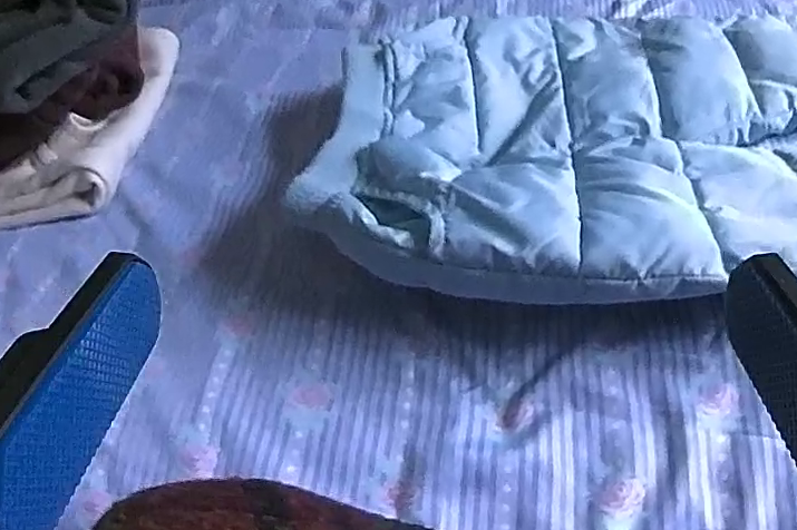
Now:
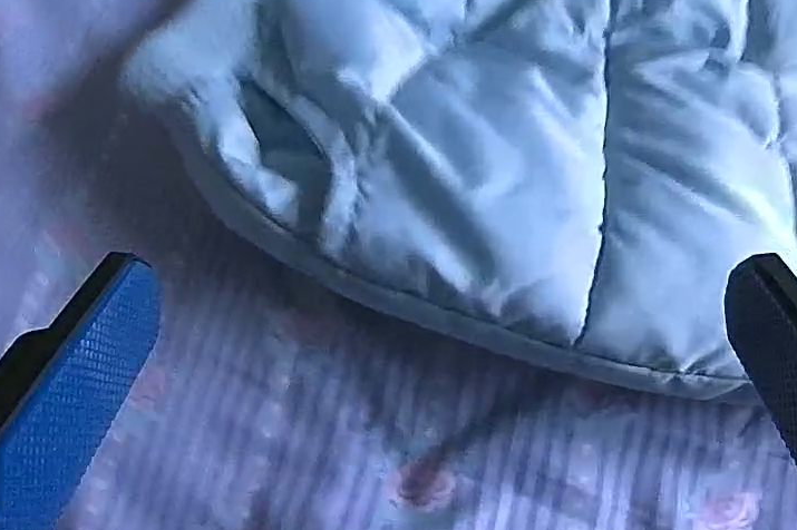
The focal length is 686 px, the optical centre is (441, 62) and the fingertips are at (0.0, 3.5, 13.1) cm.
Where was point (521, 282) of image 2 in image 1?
[542, 243]
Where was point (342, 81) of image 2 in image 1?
[423, 177]
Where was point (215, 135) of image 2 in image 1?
[357, 215]
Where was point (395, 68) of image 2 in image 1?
[448, 173]
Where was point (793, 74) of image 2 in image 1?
[695, 139]
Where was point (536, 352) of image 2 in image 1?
[561, 289]
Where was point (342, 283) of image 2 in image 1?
[444, 279]
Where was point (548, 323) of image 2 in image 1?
[561, 262]
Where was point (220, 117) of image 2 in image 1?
[356, 207]
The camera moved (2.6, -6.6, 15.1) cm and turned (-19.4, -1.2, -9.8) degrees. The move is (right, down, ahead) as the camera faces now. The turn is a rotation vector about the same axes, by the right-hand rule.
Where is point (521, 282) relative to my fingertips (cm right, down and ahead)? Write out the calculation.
Same point in image 1: (542, 243)
Lens distortion: small
Corrected for the turn = (542, 243) rotated by (19.4, 1.2, 9.8) degrees = (541, 23)
Shift in y = 23 − 282 = -259 px
Pixels from centre = 23 − 62 = -39 px
Depth = (focal length × move down − pixels from centre × move ahead) / shift = (686 × (-6.6) − (-39) × 15.1) / (-259) = (-4527.6 − (-588.9)) / (-259) = -3938.7 / (-259) = 15.2 cm
Right of the camera ≈ 1.9 cm
Down from the camera ≈ 5.1 cm
From the fingertips = (right, down, depth) − fingertips = (1.9, 5.1, 15.2) − (0.0, 3.5, 13.1) = (1.9, 1.6, 2.1) cm
Would the fingertips close on that exact spot? no
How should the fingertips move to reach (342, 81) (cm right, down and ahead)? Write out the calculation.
Same point in image 1: (423, 177)
Lens distortion: small
Corrected for the turn = (423, 177) rotated by (19.4, 1.2, 9.8) degrees = (438, -60)
Shift in y = -60 − 81 = -141 px
Pixels from centre = -60 − 62 = -122 px
Depth = (focal length × move down − pixels from centre × move ahead) / shift = (686 × (-6.6) − (-122) × 15.1) / (-141) = (-4527.6 − (-1842.2)) / (-141) = -2685.4 / (-141) = 19.0 cm
Right of the camera = (x − centre x) × depth / focal length = (342 − 441) × 19.0 / 686 = -2.7 cm
Down from the camera = (y − centre y) × depth / focal length = (81 − 62) × 19.0 / 686 = 0.5 cm
From the fingertips = (right, down, depth) − fingertips = (-2.7, 0.5, 19.0) − (0.0, 3.5, 13.1) = (-2.7, -3.0, 5.9) cm
Would the fingertips close on that exact spot? no
